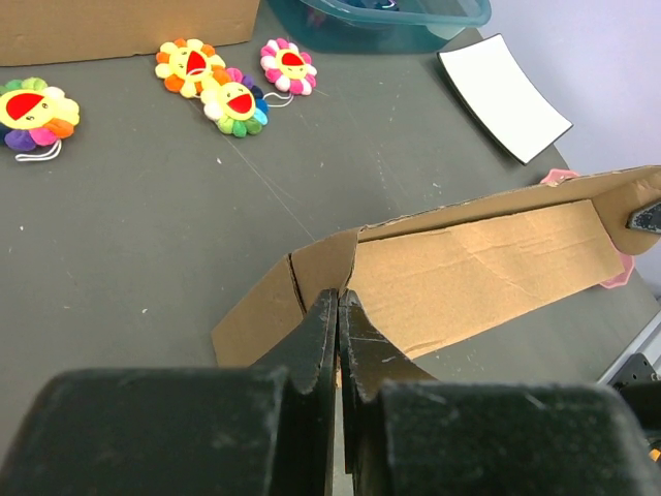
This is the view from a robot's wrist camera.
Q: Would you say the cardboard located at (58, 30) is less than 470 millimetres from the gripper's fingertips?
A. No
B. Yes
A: B. Yes
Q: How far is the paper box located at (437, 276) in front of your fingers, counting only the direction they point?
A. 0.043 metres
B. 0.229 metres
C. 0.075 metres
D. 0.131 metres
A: A. 0.043 metres
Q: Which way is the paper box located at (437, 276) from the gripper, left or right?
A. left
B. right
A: B. right
